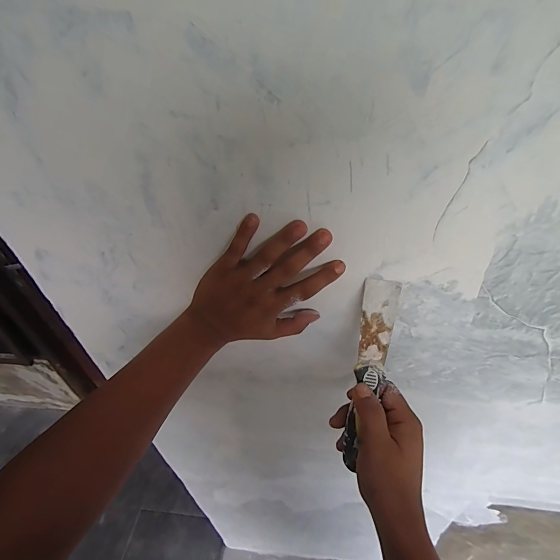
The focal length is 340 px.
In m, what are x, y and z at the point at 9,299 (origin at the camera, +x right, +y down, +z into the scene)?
(-1.042, 0.074, 1.294)

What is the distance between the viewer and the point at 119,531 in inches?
52.05

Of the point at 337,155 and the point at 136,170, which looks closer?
the point at 337,155

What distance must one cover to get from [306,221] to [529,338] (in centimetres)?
28.9

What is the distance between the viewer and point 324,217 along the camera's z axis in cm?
31.5

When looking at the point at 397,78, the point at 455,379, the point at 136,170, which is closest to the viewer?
the point at 397,78

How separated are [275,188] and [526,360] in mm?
362

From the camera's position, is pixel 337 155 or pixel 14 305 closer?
pixel 337 155

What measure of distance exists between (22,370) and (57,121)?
5.375 feet

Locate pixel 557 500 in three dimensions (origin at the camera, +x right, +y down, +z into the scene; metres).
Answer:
(0.534, 0.425, 0.648)

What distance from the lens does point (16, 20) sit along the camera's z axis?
23.8 centimetres

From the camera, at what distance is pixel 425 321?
1.260ft

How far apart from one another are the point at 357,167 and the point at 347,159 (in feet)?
0.033

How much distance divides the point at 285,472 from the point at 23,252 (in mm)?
645

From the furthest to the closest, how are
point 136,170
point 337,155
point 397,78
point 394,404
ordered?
point 394,404 → point 136,170 → point 337,155 → point 397,78

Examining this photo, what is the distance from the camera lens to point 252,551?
1.197m

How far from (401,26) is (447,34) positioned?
0.030 meters

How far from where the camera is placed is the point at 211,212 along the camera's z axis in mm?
326

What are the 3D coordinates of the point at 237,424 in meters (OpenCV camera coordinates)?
(-0.078, 0.264, 0.614)

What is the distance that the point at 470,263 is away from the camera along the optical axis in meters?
0.324

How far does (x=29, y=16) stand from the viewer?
23.5cm

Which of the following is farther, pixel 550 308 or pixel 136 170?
pixel 550 308

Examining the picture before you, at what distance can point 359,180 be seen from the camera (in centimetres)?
28.7
